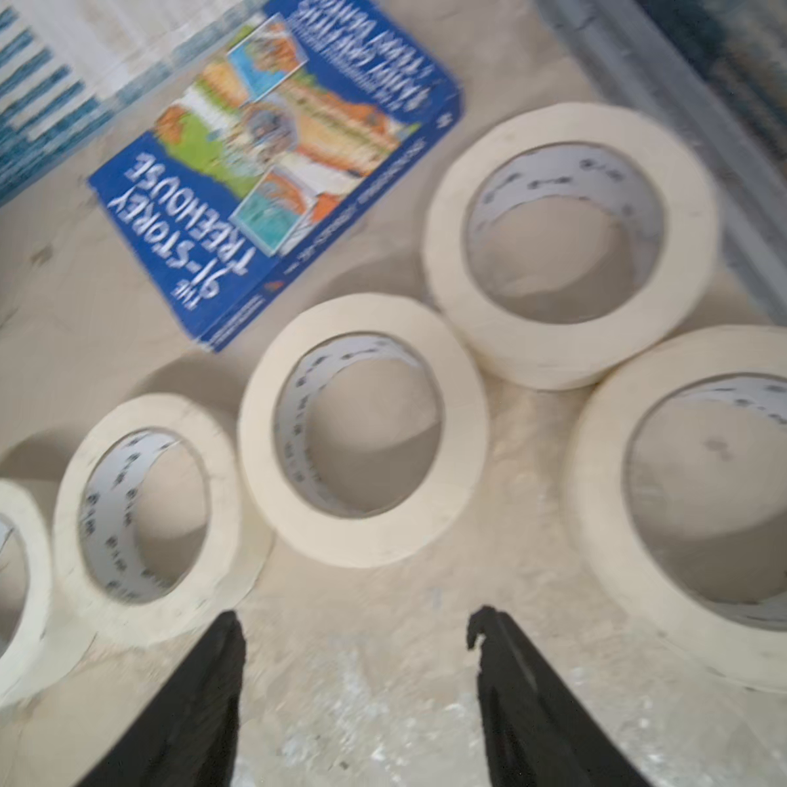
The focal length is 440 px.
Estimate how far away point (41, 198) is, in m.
0.355
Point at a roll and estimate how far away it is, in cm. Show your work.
Position in the image: (585, 151)
Edge pixels: (492, 128), (650, 346)
Apparent span = √((650 - 492)² + (346 - 128)²) = 269 px
Real span ≈ 11.7 cm
Distance = focal length × real span / apparent span = 440 × 11.7 / 269 = 19.1 cm
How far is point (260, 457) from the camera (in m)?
0.211
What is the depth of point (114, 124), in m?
0.350
